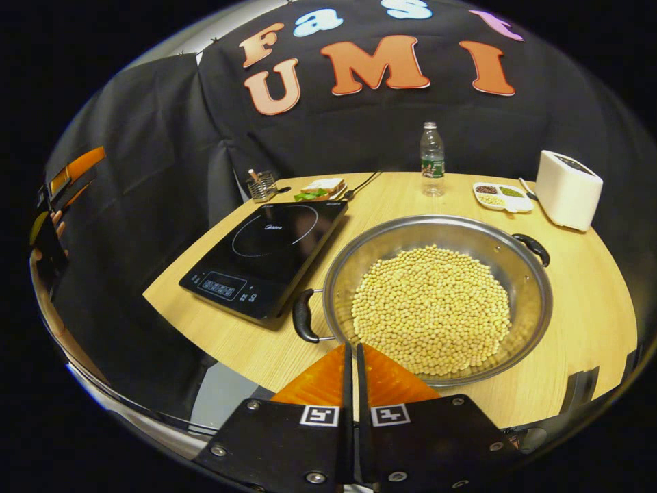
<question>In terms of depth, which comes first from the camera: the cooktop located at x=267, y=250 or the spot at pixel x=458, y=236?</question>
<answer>The spot at pixel x=458, y=236 is nearer.</answer>
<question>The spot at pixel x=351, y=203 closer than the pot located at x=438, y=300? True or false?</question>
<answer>False</answer>
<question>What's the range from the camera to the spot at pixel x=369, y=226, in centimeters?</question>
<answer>Maybe 47.8 centimeters.</answer>
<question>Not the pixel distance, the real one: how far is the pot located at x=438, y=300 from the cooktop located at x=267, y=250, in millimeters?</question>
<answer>Around 302 millimeters.</answer>
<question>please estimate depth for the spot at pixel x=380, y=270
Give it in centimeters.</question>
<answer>The spot at pixel x=380, y=270 sits about 32.8 centimeters away.</answer>
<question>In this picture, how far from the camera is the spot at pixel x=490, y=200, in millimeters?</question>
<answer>417 millimeters, roughly.</answer>
